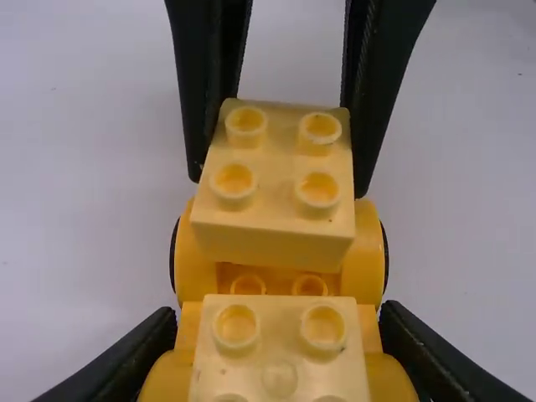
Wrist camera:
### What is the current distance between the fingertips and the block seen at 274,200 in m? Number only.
0.044

